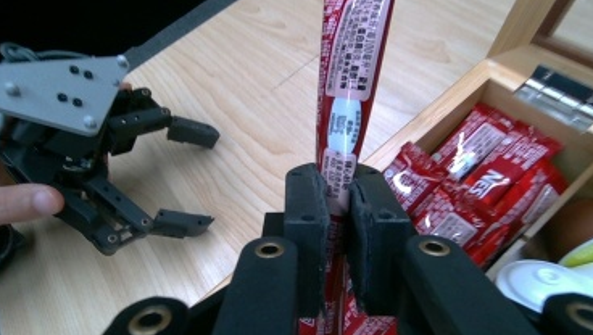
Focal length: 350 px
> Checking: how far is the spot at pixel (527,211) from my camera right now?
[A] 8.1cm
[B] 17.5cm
B
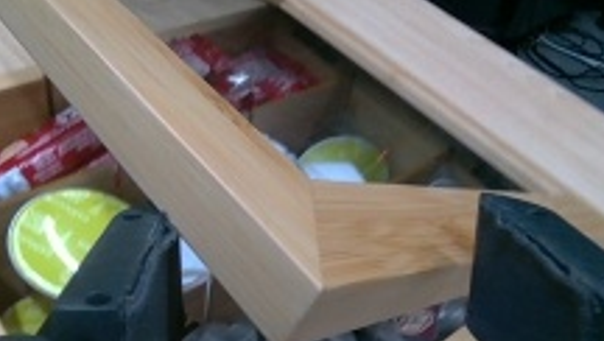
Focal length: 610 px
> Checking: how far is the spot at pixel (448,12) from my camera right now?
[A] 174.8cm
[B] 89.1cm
A
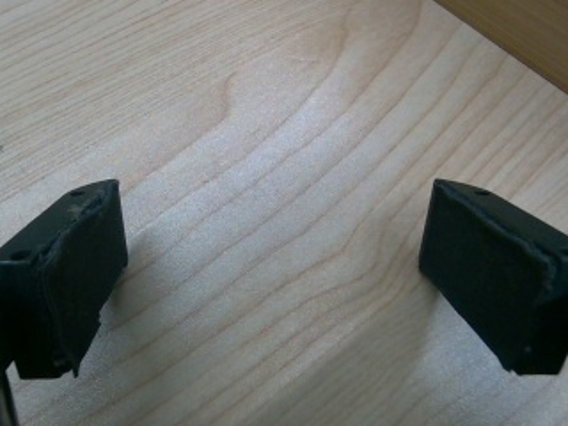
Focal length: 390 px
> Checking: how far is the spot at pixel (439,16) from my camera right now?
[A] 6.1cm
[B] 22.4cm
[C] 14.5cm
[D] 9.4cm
C
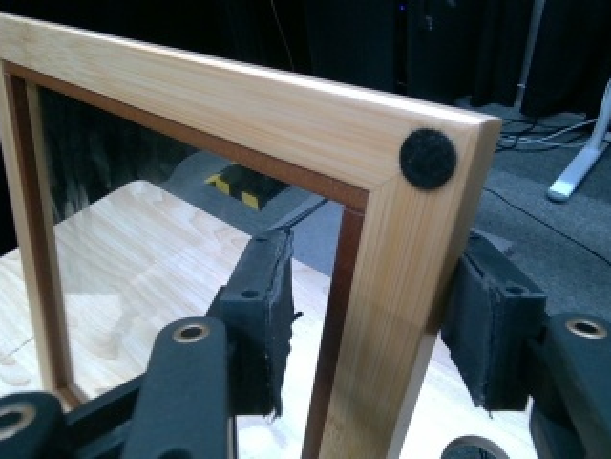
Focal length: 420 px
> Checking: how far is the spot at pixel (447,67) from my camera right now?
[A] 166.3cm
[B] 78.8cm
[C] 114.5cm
A
